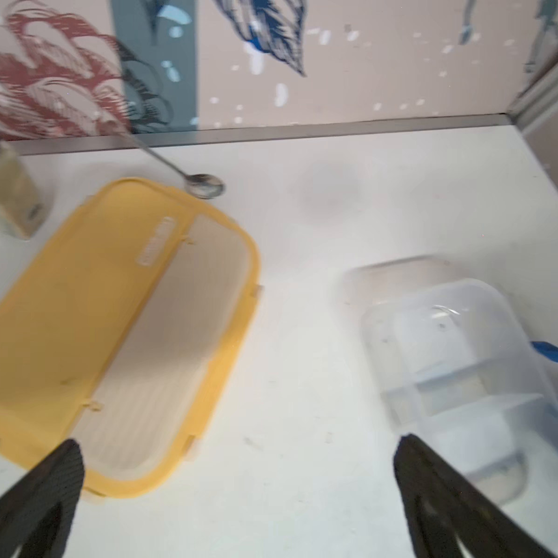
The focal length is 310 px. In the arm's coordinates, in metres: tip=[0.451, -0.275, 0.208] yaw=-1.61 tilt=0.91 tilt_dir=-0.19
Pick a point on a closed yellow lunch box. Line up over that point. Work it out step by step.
Closed yellow lunch box: pixel (111, 333)
Spot straight below the gripper: (201, 437)
Error right in the image ≈ -0.062 m
Error up in the image ≈ 0.058 m
Image right, in the arm's axes = (cos(yaw), sin(yaw)) = (cos(-1.61), sin(-1.61)) = (-0.039, -0.999)
Image up, in the arm's axes = (-sin(yaw), cos(yaw)) = (0.999, -0.039)
Move = error right * image right + error up * image up = -0.062 * (-0.039, -0.999) + 0.058 * (0.999, -0.039) = (0.060, 0.060) m
Target = tip + move = (0.451, -0.275) + (0.060, 0.060) = (0.511, -0.215) m
Distance to move = sqrt(0.060^2 + 0.060^2) = 0.085 m
Lined up before the move (within 0.02 m)? 0.085 >= 0.02, so no
